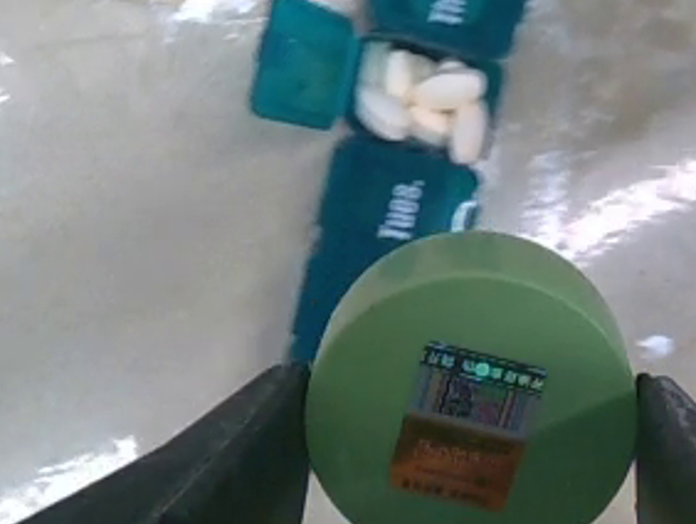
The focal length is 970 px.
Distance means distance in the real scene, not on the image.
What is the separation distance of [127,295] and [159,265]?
11 mm

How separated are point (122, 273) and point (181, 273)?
0.049ft

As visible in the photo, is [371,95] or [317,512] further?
[317,512]

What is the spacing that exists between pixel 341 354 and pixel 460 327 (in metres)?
0.02

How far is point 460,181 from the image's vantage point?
0.817ft

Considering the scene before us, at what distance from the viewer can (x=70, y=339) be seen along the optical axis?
0.27m

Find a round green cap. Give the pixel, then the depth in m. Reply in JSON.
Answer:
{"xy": [467, 369], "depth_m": 0.136}

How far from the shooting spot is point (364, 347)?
13.7 cm

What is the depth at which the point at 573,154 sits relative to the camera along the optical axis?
0.28m

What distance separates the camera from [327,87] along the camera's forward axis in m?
0.23

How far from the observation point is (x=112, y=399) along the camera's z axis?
0.27m

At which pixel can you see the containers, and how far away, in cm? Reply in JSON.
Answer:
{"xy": [435, 23], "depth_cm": 24.2}

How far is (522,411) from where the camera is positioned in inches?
5.38

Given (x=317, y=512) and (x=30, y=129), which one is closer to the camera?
(x=30, y=129)

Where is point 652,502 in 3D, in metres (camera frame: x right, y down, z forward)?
(0.039, 0.031, 0.119)

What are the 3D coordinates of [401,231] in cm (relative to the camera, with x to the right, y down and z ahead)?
(1.4, -0.8, 24.9)

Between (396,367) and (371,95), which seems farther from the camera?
(371,95)

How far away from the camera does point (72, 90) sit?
259 millimetres

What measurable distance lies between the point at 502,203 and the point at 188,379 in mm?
99
